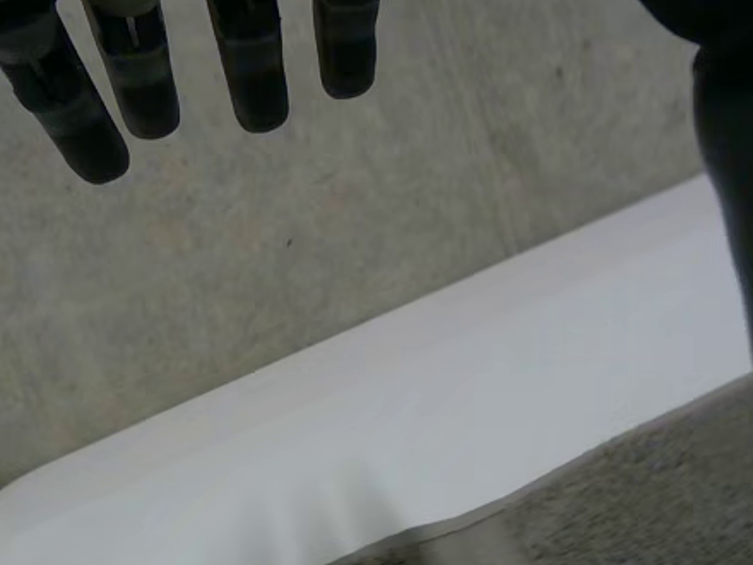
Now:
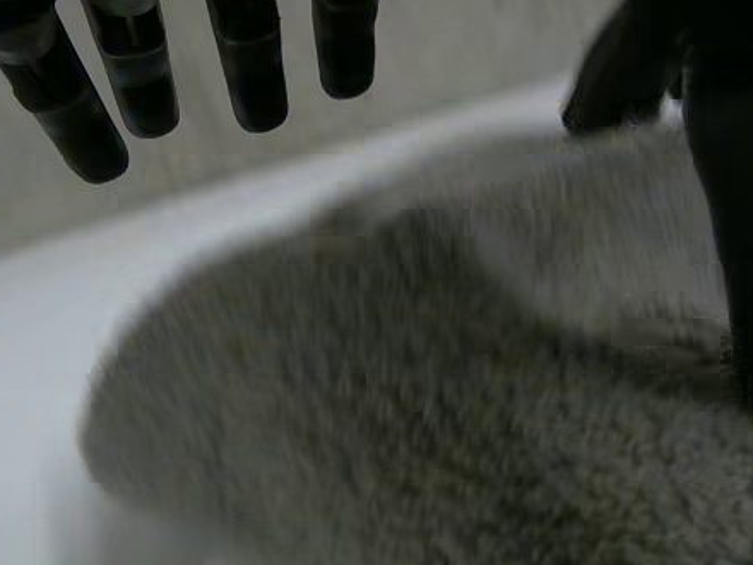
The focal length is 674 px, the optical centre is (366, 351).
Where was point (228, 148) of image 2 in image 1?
[555, 207]
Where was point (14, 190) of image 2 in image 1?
[370, 266]
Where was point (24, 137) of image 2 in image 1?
[379, 218]
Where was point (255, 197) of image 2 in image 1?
[597, 253]
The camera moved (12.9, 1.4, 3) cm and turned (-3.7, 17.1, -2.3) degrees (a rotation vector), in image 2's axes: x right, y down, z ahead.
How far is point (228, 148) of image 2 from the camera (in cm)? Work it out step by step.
In image 1: (555, 207)
Lens distortion: small
Without the rotation = (555, 207) rotated by (3.7, -17.1, 2.3) degrees = (357, 171)
Disparity in x = 357 - 228 = 129 px
Pixels from centre = 357 - 366 = -9 px
Depth = (focal length * move right - pixels from centre * move ahead) / disparity = (674 * 12.9 - (-9) * 3) / 129 = (8694.6 - (-27)) / 129 = 8721.6 / 129 = 67.6 cm
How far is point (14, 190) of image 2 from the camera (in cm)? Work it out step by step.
In image 1: (370, 266)
Lens distortion: small
Without the rotation = (370, 266) rotated by (3.7, -17.1, 2.3) degrees = (167, 212)
Disparity in x = 167 - 14 = 153 px
Pixels from centre = 167 - 366 = -199 px
Depth = (focal length * move right - pixels from centre * move ahead) / disparity = (674 * 12.9 - (-199) * 3) / 153 = (8694.6 - (-597)) / 153 = 9291.6 / 153 = 60.7 cm
